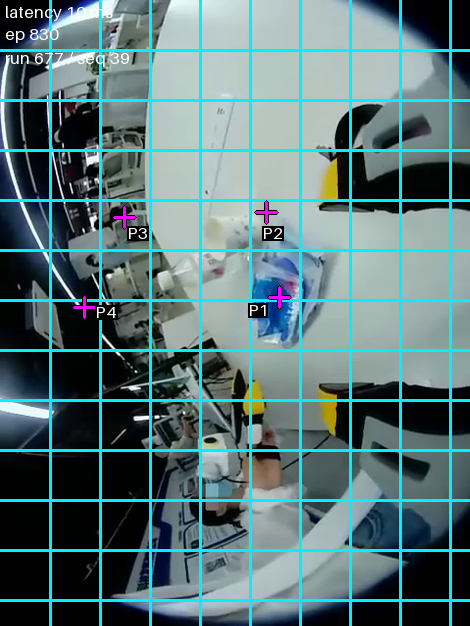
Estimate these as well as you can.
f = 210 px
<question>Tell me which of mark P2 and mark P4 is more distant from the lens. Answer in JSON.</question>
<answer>{"value": "mark P4"}</answer>
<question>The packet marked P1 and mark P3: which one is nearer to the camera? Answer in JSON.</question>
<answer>{"value": "packet marked P1"}</answer>
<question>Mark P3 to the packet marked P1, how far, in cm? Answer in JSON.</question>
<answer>{"value_cm": 289}</answer>
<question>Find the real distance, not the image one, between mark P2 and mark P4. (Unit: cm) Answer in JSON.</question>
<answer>{"value_cm": 563}</answer>
